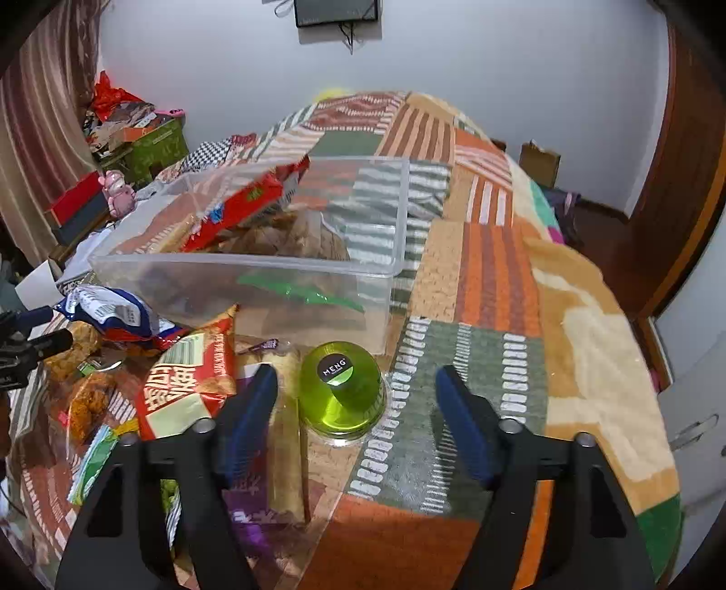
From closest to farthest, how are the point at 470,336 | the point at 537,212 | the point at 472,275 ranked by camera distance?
the point at 470,336 → the point at 472,275 → the point at 537,212

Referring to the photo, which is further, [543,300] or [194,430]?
[543,300]

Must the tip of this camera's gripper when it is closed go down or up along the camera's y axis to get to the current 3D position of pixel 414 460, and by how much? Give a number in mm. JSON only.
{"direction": "down", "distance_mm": 44}

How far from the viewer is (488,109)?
1.117m

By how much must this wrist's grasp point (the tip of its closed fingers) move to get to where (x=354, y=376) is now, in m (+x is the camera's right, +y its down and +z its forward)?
(-0.001, -0.002, -0.003)

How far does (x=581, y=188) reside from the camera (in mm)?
1299

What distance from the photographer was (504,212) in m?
0.330

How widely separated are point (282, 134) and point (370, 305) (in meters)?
0.458

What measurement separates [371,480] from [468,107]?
1622mm

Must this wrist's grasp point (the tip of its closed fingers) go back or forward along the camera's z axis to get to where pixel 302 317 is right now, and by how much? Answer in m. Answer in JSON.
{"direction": "forward", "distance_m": 0.029}

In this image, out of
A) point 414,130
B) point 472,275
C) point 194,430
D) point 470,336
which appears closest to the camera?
point 194,430

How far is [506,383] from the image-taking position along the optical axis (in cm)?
14.8

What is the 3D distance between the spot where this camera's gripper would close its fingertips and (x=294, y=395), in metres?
0.036

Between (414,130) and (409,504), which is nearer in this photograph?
(409,504)

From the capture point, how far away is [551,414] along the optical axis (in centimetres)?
12.8

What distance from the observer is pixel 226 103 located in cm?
122.2

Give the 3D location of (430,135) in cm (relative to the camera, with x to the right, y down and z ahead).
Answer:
(13.3, -29.1, 42.0)

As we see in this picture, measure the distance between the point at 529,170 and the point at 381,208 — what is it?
4.198ft

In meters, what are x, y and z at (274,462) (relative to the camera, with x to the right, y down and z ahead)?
(-0.035, 0.071, 0.106)

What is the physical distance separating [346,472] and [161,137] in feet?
6.000

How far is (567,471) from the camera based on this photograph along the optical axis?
0.170 ft

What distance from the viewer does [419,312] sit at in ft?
0.645

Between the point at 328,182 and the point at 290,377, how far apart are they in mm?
199

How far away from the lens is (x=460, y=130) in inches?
19.04

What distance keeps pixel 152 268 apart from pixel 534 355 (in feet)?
0.860

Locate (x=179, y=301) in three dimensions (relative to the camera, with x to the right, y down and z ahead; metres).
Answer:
(-0.128, 0.000, 0.177)

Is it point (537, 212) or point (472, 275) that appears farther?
point (537, 212)
